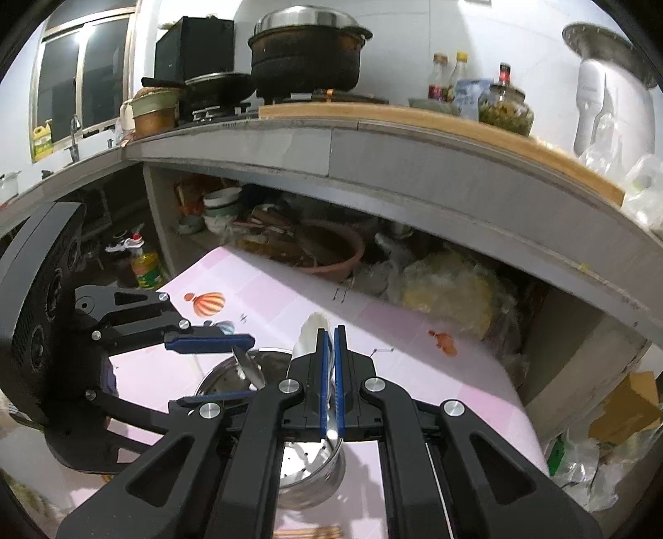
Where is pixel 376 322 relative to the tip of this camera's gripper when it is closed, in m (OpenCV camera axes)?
(0.078, 0.043, 0.281)

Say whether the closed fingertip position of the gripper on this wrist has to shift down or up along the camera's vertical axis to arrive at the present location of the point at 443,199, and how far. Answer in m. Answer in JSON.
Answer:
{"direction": "up", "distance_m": 0.105}

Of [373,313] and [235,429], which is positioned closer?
[235,429]

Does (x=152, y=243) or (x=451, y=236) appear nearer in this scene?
(x=451, y=236)

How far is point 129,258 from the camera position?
40.79 inches

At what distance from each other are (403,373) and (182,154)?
0.610 metres

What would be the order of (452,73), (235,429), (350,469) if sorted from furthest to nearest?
(452,73) → (350,469) → (235,429)

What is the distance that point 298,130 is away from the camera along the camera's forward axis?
0.268 meters

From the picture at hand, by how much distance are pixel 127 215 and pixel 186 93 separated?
0.936 m

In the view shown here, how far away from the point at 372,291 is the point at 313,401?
1.489 ft

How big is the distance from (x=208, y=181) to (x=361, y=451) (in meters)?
1.179

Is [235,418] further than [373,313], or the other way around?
[373,313]

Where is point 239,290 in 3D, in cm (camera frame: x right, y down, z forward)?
(-16.8, 3.1, 46.3)

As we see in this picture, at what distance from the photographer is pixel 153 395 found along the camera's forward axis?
27.5 centimetres

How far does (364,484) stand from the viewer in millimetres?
212

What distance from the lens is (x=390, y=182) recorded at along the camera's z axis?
0.235 m

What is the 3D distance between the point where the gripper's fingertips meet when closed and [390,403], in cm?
6.1

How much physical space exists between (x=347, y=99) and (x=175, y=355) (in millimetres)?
468

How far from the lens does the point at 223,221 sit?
78.6cm

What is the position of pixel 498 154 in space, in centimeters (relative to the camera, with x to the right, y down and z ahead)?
(14.2, -10.0, 16.0)

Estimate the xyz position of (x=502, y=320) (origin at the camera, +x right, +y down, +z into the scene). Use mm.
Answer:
(359, 95, 429)

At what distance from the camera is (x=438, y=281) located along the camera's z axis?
0.394 meters

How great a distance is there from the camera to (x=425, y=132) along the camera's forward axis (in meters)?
0.191

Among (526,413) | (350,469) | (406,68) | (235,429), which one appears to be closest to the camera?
(235,429)

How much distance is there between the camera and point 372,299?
1.473 feet

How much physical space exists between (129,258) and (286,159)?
1230 mm

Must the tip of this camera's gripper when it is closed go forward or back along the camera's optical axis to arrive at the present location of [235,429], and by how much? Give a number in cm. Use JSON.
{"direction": "back", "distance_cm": 6.4}
